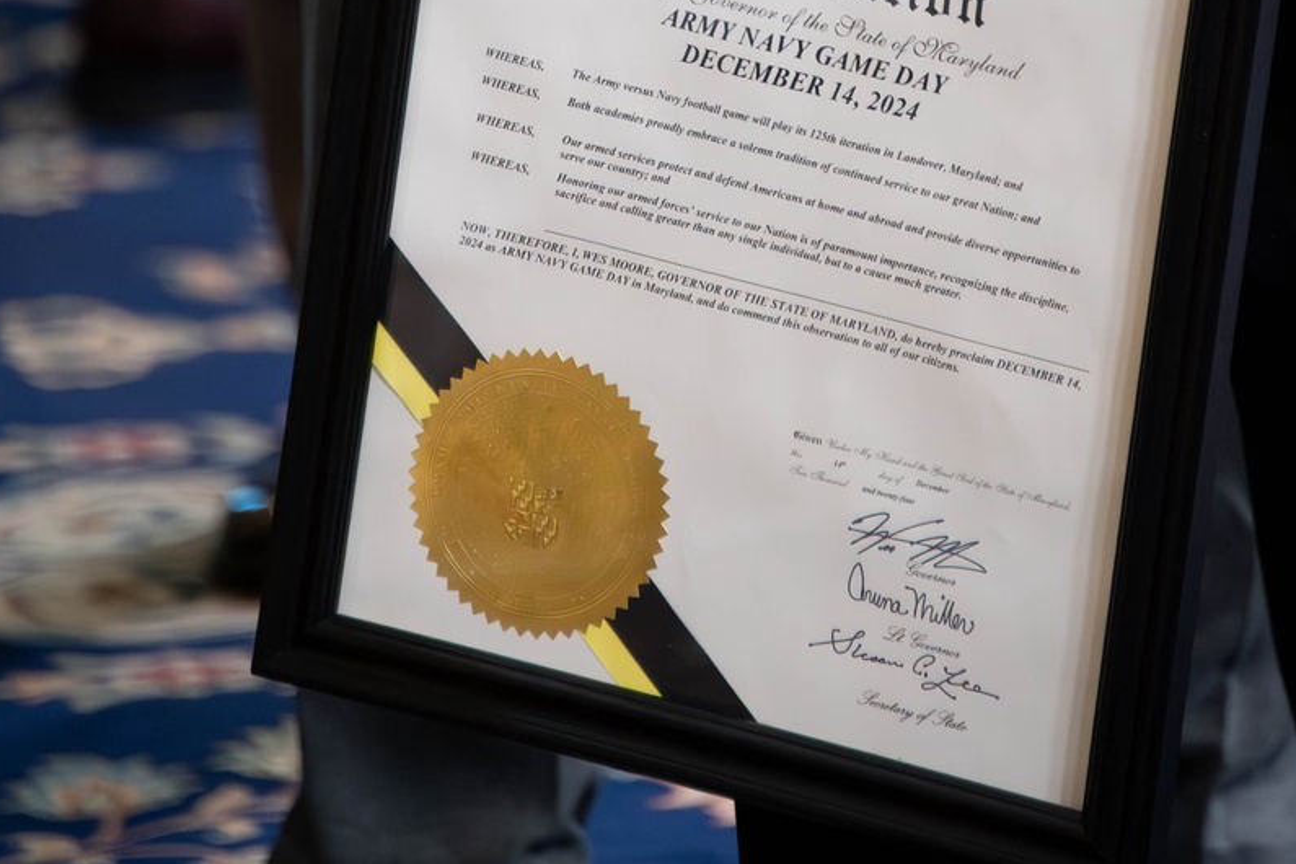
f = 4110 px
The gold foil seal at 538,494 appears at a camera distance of 4.8ft.
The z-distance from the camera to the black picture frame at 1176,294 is 4.6ft.
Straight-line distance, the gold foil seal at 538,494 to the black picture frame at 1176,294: 0.8ft.
